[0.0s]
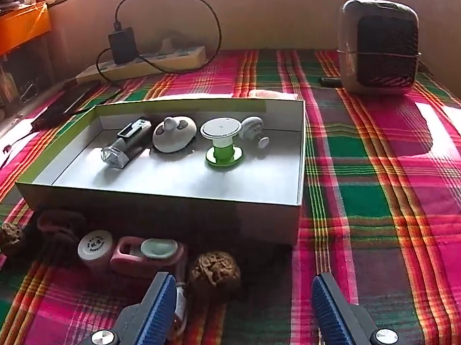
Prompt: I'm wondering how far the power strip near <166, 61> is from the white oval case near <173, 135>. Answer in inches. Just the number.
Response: 11.0

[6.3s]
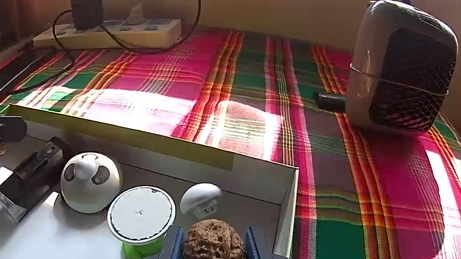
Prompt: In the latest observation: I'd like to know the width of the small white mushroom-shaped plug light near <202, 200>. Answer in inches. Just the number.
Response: 0.8

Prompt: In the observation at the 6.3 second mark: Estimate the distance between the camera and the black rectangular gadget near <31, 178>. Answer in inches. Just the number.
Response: 6.0

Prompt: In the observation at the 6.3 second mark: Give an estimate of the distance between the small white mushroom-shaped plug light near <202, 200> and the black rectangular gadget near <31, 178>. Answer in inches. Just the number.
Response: 4.5

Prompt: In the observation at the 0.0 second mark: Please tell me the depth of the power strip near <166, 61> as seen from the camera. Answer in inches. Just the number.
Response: 18.5

